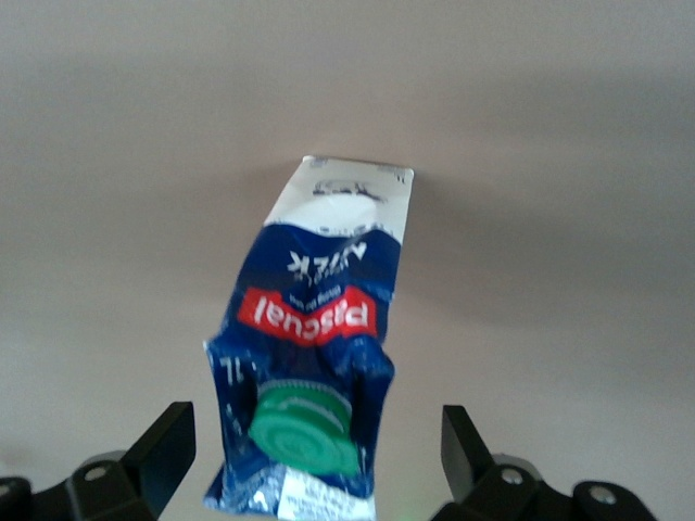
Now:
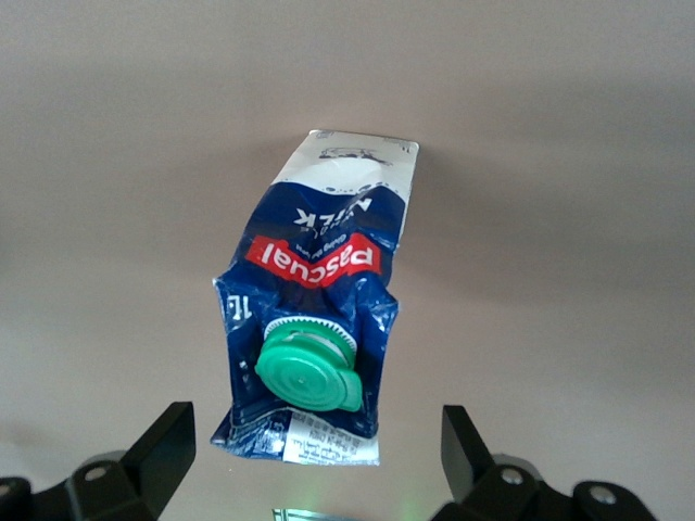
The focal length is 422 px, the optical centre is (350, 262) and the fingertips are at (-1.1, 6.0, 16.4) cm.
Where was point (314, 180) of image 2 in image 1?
[308, 220]
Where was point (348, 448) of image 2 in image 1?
[343, 507]
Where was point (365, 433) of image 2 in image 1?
[361, 494]
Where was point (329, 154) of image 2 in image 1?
[323, 189]
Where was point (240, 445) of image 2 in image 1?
[233, 505]
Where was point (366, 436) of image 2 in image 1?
[362, 497]
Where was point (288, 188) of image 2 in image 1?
[281, 230]
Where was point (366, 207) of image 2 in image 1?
[361, 255]
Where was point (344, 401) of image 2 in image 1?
[339, 466]
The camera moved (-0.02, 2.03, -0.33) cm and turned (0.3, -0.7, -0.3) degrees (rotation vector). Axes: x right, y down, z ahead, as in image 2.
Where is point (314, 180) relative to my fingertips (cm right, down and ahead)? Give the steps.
In image 1: (308, 220)
Lens distortion: small
Corrected for the turn = (308, 220) rotated by (-0.3, 0.7, 0.3) degrees = (313, 222)
Parallax in y = 222 - 180 = 42 px
Pixels from centre = 222 - 262 = -40 px
Depth = (focal length × move down - pixels from centre × move ahead) / parallax = (422 × 2.03 - (-40) × (-0.33)) / 42 = (856.66 - 13.2) / 42 = 843.46 / 42 = 20.1 cm
Right of the camera = (x - centre x) × depth / focal length = (314 - 350) × 20.1 / 422 = -1.7 cm
Down from the camera = (y - centre y) × depth / focal length = (180 - 262) × 20.1 / 422 = -3.9 cm
From the fingertips = (right, down, depth) - fingertips = (-1.7, -3.9, 20.1) - (-1.1, 6.0, 16.4) = (-0.6, -9.9, 3.7) cm
Is that point where the fingertips would close? no
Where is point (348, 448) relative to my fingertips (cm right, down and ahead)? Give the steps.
In image 1: (343, 507)
Lens distortion: small
Corrected for the turn = (343, 507) rotated by (-0.3, 0.7, 0.3) degrees = (347, 510)
Parallax in y = 510 - 448 = 62 px
Pixels from centre = 510 - 262 = 248 px
Depth = (focal length × move down - pixels from centre × move ahead) / parallax = (422 × 2.03 - 248 × (-0.33)) / 62 = (856.66 - (-81.84)) / 62 = 938.5 / 62 = 15.1 cm
Right of the camera = (x - centre x) × depth / focal length = (348 - 350) × 15.1 / 422 = -0.1 cm
Down from the camera = (y - centre y) × depth / focal length = (448 - 262) × 15.1 / 422 = 6.7 cm
From the fingertips = (right, down, depth) - fingertips = (-0.1, 6.7, 15.1) - (-1.1, 6.0, 16.4) = (1.0, 0.7, -1.3) cm
Is that point where the fingertips would close? yes
